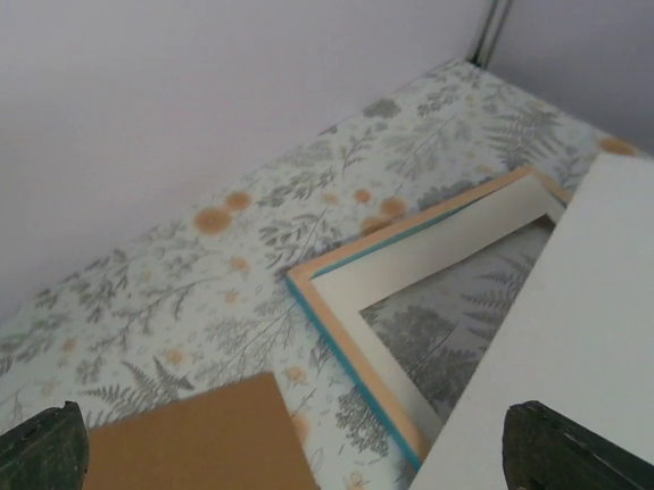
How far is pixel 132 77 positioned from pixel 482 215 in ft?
1.271

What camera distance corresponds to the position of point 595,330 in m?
0.334

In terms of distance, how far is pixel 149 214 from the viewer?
499 millimetres

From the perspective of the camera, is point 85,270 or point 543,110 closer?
point 85,270

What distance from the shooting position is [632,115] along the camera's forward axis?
0.721m

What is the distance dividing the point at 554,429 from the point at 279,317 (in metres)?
0.393

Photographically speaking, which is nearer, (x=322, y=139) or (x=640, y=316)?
(x=640, y=316)

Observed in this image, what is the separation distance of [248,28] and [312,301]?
0.258 meters

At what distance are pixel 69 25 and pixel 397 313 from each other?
361mm

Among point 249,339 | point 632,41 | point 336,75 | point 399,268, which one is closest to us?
point 249,339

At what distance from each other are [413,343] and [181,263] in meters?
0.240

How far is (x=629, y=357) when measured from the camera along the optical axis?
1.056 feet

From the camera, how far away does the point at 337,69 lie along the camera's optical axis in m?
0.589

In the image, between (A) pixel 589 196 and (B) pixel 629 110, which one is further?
(B) pixel 629 110

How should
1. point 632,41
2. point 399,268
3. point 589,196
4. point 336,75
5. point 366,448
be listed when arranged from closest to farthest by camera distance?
1. point 589,196
2. point 366,448
3. point 399,268
4. point 336,75
5. point 632,41

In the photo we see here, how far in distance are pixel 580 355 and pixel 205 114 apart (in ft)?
1.229

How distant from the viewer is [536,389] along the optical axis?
1.111 ft

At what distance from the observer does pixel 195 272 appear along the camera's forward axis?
485 millimetres

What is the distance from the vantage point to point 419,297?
493mm

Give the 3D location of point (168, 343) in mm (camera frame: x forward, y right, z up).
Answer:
(431, -143, -89)

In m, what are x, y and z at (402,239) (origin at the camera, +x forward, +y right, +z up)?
(0.533, 0.078, 0.006)

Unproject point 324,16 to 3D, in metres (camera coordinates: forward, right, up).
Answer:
(0.514, -0.004, 0.237)

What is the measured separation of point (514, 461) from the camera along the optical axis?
0.092 meters
